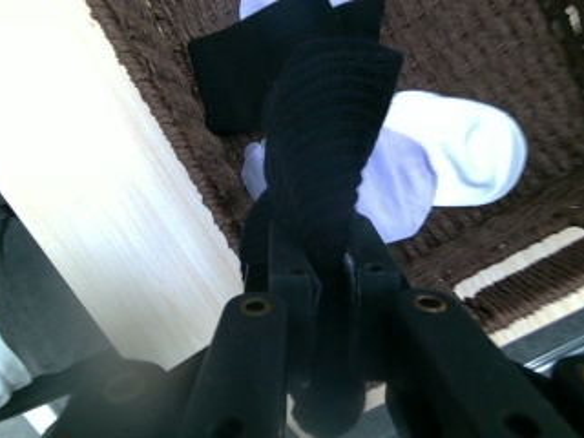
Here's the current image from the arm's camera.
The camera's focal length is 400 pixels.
If I'm looking through this camera, how far away is the surface at column 418, row 391? -> ~6.3 cm
Looking at this photo, what's the depth of the surface at column 480, row 303? -> ~22.2 cm
The surface at column 382, row 283 is how far from the camera? -> ~7.7 cm
Quick one: depth of the surface at column 198, row 196? -> ~32.2 cm
Camera distance of the surface at column 79, row 126? -> ~31.4 cm
The surface at column 181, row 75 closer than 60 cm to the lens? -> Yes
What's the depth to the surface at column 311, row 20? -> ~26.0 cm
